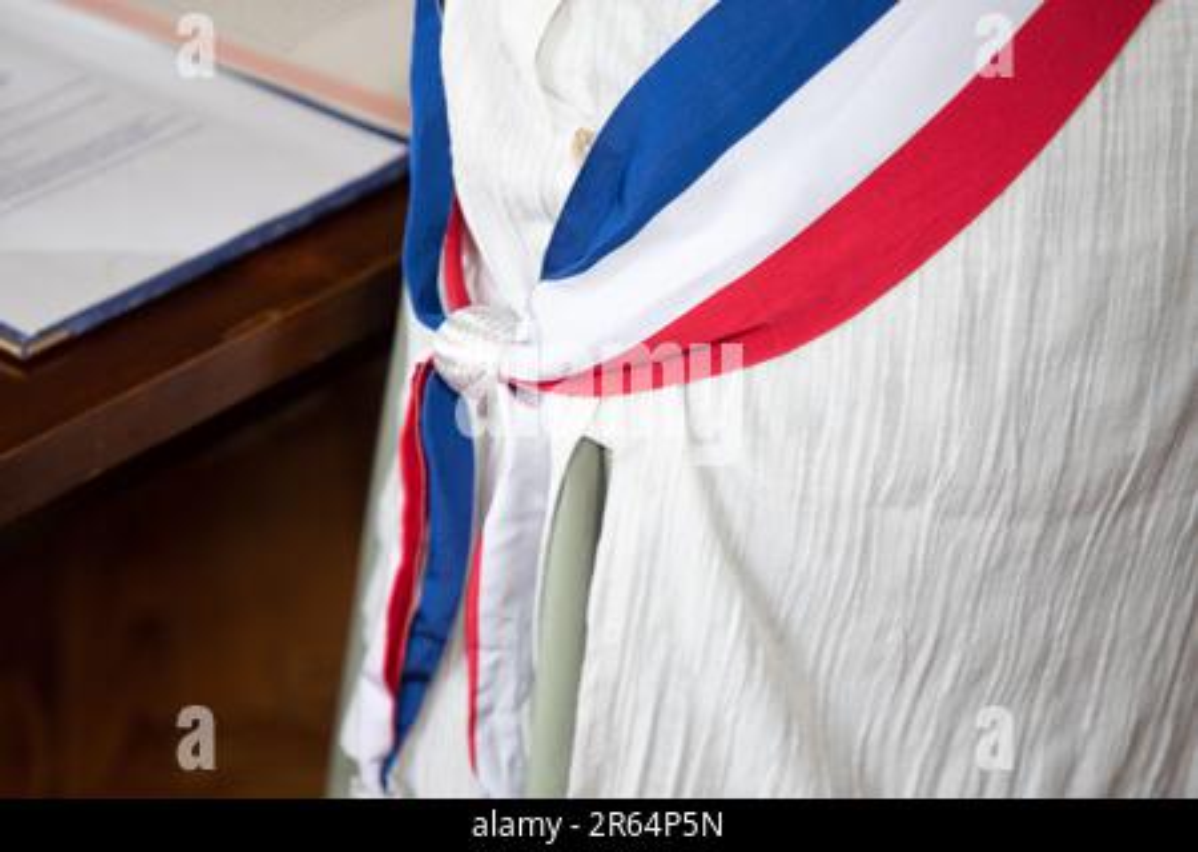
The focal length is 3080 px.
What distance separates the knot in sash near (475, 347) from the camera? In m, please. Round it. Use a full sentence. The camera is separated from the knot in sash near (475, 347) by 1.19 m.
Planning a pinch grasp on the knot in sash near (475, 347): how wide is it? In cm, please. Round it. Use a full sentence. From the image, the width of the knot in sash near (475, 347) is estimated at 4 cm.
